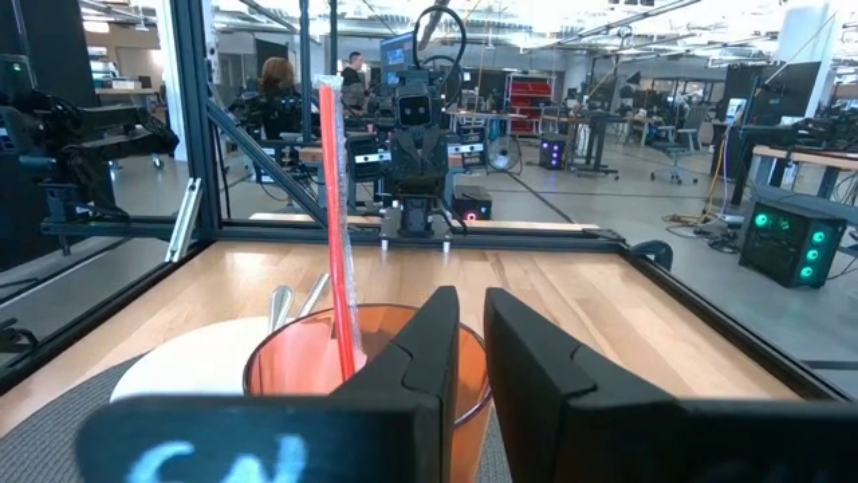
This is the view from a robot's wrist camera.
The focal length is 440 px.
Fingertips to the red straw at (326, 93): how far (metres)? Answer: Approximately 0.141 metres.
